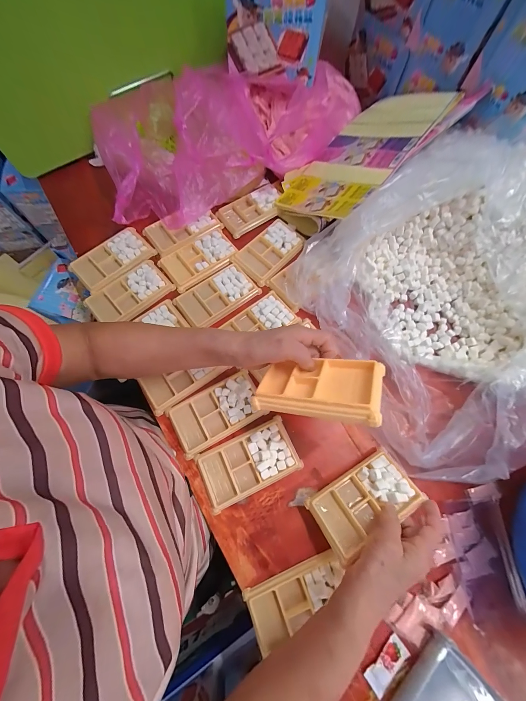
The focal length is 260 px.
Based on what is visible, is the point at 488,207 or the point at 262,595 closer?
the point at 262,595

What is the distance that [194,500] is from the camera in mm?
369

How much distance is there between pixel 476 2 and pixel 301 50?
0.283m

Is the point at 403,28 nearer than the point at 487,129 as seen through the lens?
No

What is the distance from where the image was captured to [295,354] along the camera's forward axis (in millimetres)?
304

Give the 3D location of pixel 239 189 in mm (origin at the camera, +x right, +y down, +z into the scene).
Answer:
(-47, -314, 516)

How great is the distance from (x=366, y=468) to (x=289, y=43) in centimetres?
75.3

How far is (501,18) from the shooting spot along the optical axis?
41.5 centimetres

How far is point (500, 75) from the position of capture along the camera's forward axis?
1.450 ft

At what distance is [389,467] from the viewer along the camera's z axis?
1.181 ft

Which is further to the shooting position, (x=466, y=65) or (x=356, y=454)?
(x=466, y=65)

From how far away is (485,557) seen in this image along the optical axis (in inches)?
13.84

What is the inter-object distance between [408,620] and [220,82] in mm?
892

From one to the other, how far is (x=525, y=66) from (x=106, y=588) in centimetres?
83.6

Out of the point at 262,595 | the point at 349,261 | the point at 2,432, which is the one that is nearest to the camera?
the point at 2,432

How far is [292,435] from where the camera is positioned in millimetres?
403

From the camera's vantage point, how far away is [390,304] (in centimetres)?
47.4

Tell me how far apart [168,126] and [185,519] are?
2.222 ft

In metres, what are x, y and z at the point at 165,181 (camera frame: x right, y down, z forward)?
(-0.179, -0.309, 0.483)

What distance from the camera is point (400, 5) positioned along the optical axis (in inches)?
21.26

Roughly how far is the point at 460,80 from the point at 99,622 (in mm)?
892

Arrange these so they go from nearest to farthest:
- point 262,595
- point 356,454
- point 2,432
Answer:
1. point 2,432
2. point 262,595
3. point 356,454

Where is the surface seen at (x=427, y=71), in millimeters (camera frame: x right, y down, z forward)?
(332, -564, 534)
